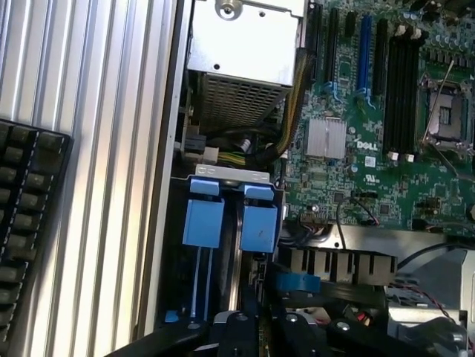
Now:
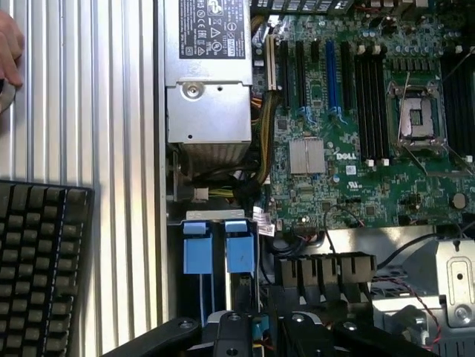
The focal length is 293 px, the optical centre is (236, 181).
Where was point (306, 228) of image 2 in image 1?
[314, 219]
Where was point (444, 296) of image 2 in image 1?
[465, 312]
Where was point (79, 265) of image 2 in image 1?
[42, 225]
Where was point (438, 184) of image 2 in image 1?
[457, 191]
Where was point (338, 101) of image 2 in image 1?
[368, 83]
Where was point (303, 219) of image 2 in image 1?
[313, 208]
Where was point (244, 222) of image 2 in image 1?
[269, 189]
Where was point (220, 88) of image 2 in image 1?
[262, 14]
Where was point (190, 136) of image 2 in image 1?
[216, 66]
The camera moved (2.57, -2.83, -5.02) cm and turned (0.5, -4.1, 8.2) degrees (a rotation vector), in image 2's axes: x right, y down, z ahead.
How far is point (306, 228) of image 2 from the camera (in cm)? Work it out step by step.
In image 1: (314, 219)
Lens distortion: small
With the camera's turn undone = (314, 219) rotated by (-0.5, 4.1, -8.2) degrees = (342, 209)
Shift in x = 342 − 306 = 36 px
Pixels from centre = 342 − 236 = 106 px
Depth = (focal length × move right − pixels from centre × move ahead) ÷ shift = (293 × 2.57 − 106 × (-5.02)) ÷ 36 = (753.01 − (-532.12)) ÷ 36 = 1285.13 ÷ 36 = 35.7 cm
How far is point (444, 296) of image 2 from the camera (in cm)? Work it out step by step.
In image 1: (465, 312)
Lens distortion: small
With the camera's turn undone = (465, 312) rotated by (-0.5, 4.1, -8.2) degrees = (520, 286)
Shift in x = 520 − 444 = 76 px
Pixels from centre = 520 − 236 = 284 px
Depth = (focal length × move right − pixels from centre × move ahead) ÷ shift = (293 × 2.57 − 284 × (-5.02)) ÷ 76 = (753.01 − (-1425.68)) ÷ 76 = 2178.69 ÷ 76 = 28.7 cm
